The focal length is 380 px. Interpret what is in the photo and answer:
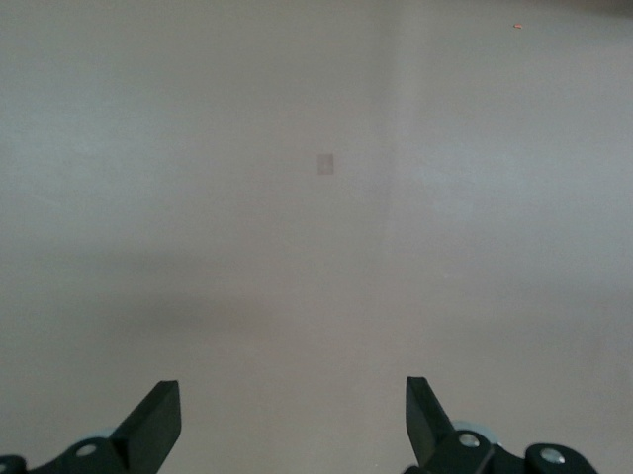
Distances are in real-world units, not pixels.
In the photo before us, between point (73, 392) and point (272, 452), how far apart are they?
315 millimetres

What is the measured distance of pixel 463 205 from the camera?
571 mm

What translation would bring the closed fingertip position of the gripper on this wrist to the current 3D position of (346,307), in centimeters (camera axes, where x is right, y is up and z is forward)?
(5.1, -3.8, 41.3)

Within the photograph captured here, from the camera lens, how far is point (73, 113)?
1.766ft

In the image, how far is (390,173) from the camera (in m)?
0.562

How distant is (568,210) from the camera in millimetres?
578

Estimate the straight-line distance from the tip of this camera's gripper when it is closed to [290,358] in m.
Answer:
0.434

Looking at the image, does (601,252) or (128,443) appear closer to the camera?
(128,443)

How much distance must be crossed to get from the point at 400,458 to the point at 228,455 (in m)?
0.269

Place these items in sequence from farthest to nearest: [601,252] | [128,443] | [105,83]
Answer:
[601,252] > [105,83] > [128,443]

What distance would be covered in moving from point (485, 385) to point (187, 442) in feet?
1.547

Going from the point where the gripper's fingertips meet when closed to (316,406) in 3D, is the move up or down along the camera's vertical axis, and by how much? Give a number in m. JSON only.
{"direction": "down", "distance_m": 0.193}

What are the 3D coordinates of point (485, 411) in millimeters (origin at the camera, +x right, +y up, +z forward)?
(261, -269, 601)

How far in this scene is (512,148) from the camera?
566mm

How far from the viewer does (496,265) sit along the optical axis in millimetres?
581

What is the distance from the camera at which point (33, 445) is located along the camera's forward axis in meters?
0.578

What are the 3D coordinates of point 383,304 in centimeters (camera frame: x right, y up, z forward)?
(9.6, -9.6, 57.9)

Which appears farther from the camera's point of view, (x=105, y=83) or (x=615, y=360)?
(x=615, y=360)

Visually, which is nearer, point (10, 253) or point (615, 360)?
point (10, 253)

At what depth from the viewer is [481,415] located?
1.971ft

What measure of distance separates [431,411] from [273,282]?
0.461 m

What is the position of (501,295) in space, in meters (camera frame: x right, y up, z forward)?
(0.280, -0.084, 0.585)

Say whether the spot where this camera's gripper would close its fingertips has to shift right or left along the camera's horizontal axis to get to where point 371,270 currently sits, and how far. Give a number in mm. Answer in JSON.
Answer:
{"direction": "right", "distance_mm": 88}

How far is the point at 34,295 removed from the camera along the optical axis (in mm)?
559

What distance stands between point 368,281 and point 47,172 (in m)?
0.490

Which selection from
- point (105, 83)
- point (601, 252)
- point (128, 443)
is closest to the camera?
point (128, 443)

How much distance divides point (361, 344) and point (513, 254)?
0.269 meters
